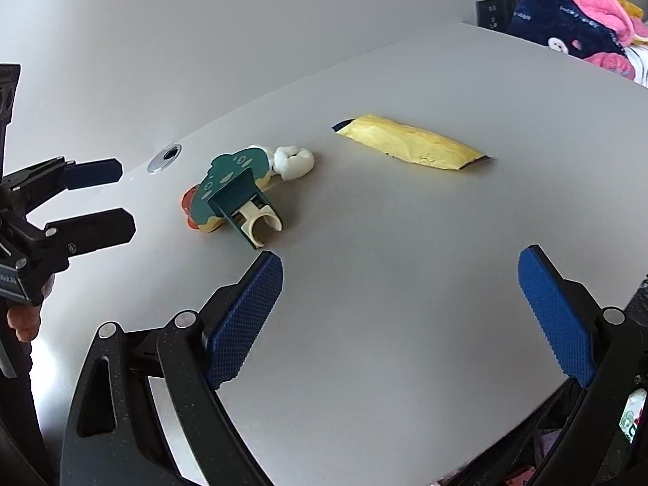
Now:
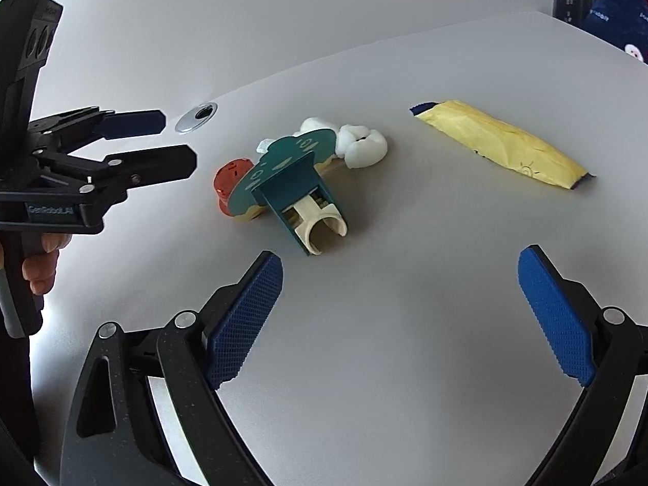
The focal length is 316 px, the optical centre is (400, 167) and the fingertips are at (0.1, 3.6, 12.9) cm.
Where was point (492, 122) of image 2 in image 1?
[396, 127]
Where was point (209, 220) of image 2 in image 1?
[180, 235]
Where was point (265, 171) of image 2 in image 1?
[214, 183]
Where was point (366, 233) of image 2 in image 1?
[303, 230]
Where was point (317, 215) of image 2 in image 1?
[256, 214]
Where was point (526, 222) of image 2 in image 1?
[426, 203]
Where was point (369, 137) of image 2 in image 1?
[299, 154]
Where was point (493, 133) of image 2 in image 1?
[397, 136]
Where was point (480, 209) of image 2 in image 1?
[387, 198]
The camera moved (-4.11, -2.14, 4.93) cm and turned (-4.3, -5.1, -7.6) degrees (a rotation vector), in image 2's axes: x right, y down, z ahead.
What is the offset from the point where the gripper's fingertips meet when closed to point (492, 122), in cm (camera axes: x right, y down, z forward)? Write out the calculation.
In image 1: (396, 127)
Lens distortion: small
Without the rotation = (396, 127) rotated by (4.3, 5.1, 7.6) degrees = (431, 104)
Parallax in x = 431 - 492 = -61 px
Pixels from centre = 431 - 400 = 31 px
Depth = (focal length × move right - pixels from centre × move ahead) / parallax = (316 × (-4.11) - 31 × 4.93) / (-61) = (-1298.76 - 152.83) / (-61) = -1451.59 / (-61) = 23.8 cm
Right of the camera ≈ 7.2 cm
Down from the camera ≈ -3.5 cm
Offset = (right, down, depth) - fingertips = (7.2, -3.5, 23.8) - (0.1, 3.6, 12.9) = (7.1, -7.1, 10.9) cm
Between the fingers? no
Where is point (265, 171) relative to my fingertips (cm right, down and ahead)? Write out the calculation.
In image 1: (214, 183)
Lens distortion: significant, but it mostly cancels in the depth
Without the rotation = (214, 183) rotated by (4.3, 5.1, 7.6) degrees = (251, 137)
Parallax in y = 137 - 171 = -34 px
Pixels from centre = 137 - 167 = -30 px
Depth = (focal length × move down - pixels from centre × move ahead) / parallax = (316 × (-2.14) - (-30) × 4.93) / (-34) = (-676.24 - (-147.9)) / (-34) = -528.34 / (-34) = 15.5 cm
Right of the camera ≈ -7.1 cm
Down from the camera ≈ 0.2 cm
Offset = (right, down, depth) - fingertips = (-7.1, 0.2, 15.5) - (0.1, 3.6, 12.9) = (-7.2, -3.4, 2.6) cm
Between the fingers? no
